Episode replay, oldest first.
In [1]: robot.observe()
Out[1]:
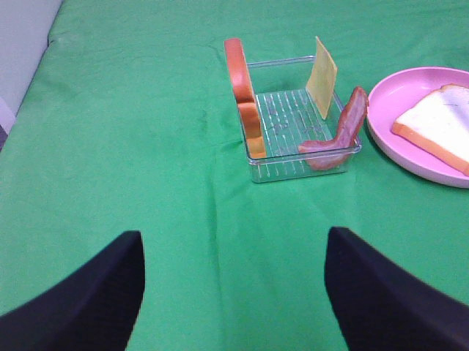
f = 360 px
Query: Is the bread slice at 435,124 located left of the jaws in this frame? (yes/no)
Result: no
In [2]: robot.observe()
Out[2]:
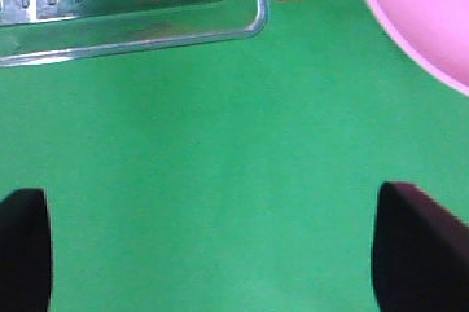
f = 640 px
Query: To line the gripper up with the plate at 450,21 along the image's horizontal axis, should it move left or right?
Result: right
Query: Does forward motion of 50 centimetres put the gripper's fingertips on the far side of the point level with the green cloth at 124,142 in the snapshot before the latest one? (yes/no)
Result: yes
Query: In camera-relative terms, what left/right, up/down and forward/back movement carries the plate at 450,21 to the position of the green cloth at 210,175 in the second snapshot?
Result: 11 centimetres left, 7 centimetres down and 1 centimetre forward
